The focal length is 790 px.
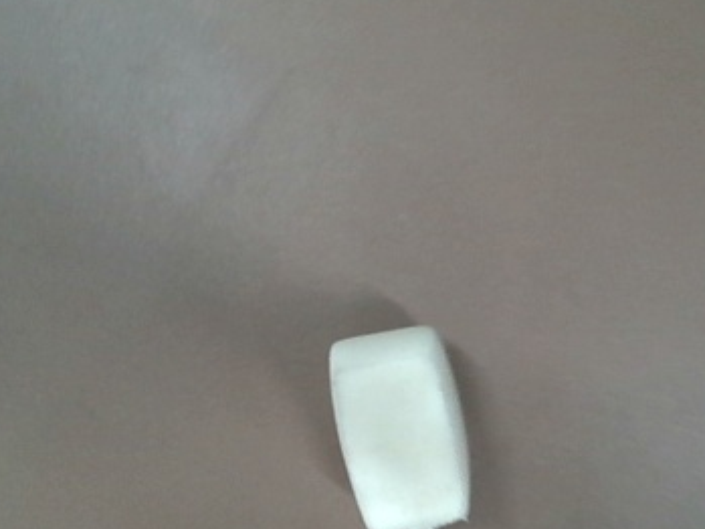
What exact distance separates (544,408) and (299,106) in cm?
13.3

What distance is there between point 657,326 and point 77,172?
206 millimetres

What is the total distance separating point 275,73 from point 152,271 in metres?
0.080

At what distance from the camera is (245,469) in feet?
0.889

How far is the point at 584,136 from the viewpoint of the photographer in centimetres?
26.5

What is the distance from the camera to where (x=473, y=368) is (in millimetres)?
266

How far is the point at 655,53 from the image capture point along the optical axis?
0.264 metres

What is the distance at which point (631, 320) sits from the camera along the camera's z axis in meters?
0.262

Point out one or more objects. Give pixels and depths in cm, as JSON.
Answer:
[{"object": "bun", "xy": [400, 431], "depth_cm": 22.5}]

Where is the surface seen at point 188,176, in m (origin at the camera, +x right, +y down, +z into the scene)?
(-0.056, -0.029, 0.275)

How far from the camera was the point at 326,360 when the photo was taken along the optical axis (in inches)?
10.62

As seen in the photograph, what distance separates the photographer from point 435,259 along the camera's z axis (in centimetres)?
26.8

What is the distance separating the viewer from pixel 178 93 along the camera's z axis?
0.905 ft

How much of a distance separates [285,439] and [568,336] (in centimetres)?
10.4

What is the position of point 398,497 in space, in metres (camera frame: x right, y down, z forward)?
(0.014, 0.069, 0.226)
